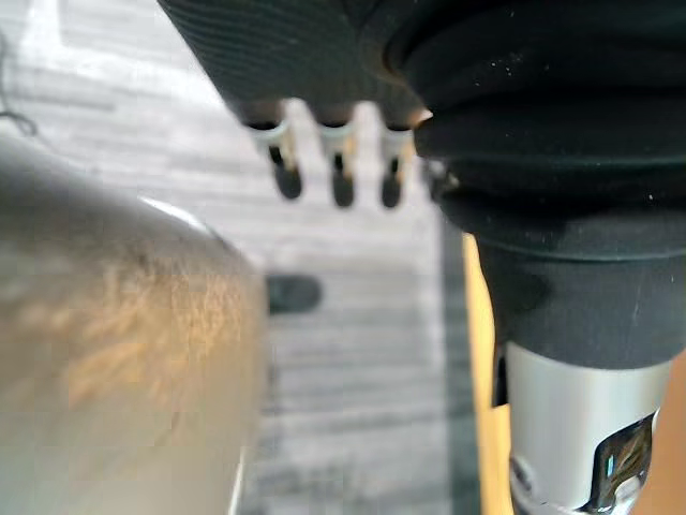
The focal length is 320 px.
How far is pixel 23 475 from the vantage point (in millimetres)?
86

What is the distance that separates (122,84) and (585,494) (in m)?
0.695

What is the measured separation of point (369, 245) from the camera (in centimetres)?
58.4

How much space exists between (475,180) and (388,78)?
3.8 centimetres

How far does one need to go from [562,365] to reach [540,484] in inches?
1.42

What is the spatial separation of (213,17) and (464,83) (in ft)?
0.195

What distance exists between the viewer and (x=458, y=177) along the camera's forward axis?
0.069 meters

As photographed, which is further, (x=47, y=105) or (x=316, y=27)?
(x=47, y=105)

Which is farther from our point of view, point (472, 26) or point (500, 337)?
point (500, 337)

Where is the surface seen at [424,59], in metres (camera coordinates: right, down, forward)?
(0.014, -0.041, 0.064)

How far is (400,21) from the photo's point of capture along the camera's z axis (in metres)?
0.062

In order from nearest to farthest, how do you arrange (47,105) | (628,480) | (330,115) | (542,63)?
(542,63), (628,480), (330,115), (47,105)

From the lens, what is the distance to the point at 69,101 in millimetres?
483

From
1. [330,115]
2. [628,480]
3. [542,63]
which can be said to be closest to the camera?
[542,63]

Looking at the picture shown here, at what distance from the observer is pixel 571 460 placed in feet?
0.232

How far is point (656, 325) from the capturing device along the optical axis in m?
0.056

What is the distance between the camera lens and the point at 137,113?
1.667 ft

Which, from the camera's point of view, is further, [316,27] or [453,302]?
[453,302]

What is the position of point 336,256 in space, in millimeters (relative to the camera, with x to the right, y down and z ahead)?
(-29, -19, 561)

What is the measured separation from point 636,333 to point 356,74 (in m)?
0.086

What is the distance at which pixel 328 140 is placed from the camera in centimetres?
13.9

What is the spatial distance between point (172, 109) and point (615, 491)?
64.9 cm

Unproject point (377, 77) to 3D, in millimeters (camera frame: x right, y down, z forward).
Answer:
(7, -50, 85)
